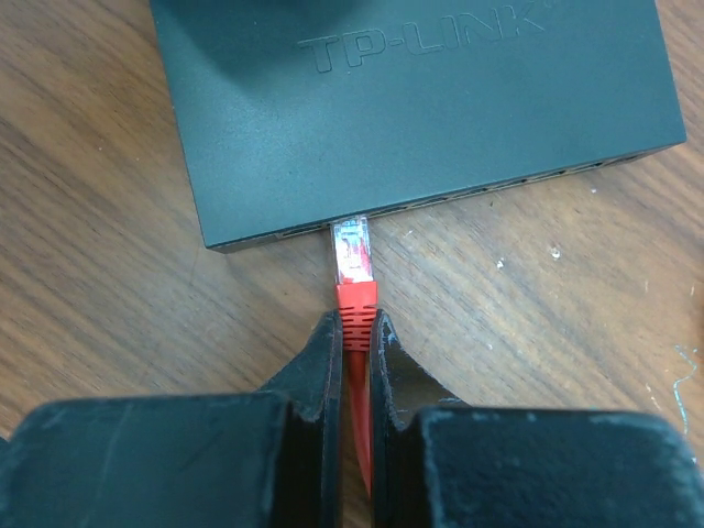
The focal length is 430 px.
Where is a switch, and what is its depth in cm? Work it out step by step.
Position in the image: (418, 99)
Edge pixels: (179, 126), (659, 19)
Apparent span = √((659 - 179)² + (126 - 19)²) = 492 px
Actual span ≈ 15.6 cm
Distance from the camera = focal length × actual span / apparent span = 430 × 15.6 / 492 = 13.6 cm
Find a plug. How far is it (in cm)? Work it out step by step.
Position in the image: (350, 251)
Edge pixels: (337, 287), (376, 284)
Apparent span = √((376 - 337)² + (287 - 284)²) = 39 px
Actual span ≈ 1.2 cm
Distance from the camera = focal length × actual span / apparent span = 430 × 1.2 / 39 = 13.2 cm
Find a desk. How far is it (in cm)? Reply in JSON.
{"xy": [100, 253], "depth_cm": 14.5}
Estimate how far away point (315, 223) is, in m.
0.13
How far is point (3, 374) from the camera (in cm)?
14.1
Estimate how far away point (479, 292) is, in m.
0.16
